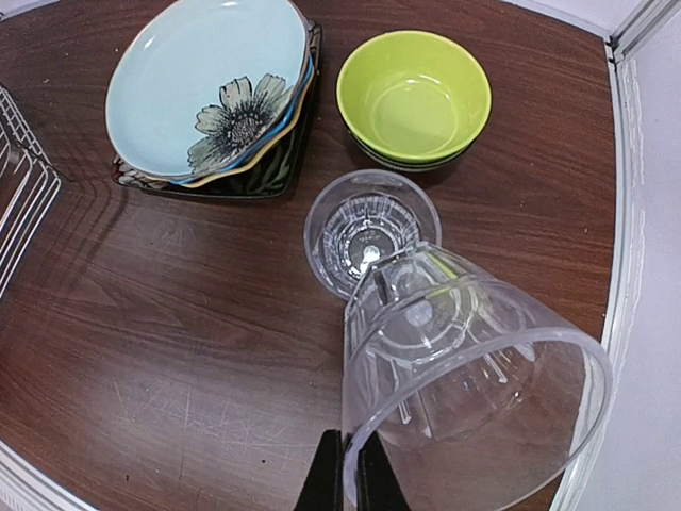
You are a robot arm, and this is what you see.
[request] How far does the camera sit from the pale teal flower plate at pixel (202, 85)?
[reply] Maybe 27 cm.
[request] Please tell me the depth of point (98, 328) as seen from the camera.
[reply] Roughly 31 cm from the viewpoint.
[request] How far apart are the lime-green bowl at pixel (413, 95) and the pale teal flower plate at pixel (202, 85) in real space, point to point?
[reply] Around 18 cm, point to point.
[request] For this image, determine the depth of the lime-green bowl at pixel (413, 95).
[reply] 28 cm or so.
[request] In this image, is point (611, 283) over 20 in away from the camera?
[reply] Nope.
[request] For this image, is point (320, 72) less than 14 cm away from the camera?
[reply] Nope.
